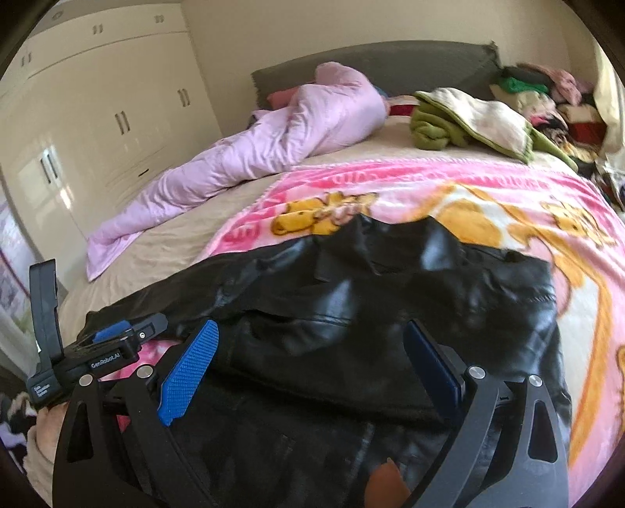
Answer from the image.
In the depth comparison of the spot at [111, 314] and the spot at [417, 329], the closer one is the spot at [417, 329].
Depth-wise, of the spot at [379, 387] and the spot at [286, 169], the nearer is the spot at [379, 387].
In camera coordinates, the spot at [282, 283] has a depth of 13 inches.
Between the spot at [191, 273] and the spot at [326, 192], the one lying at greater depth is the spot at [326, 192].
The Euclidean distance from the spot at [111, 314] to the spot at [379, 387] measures 20 inches.
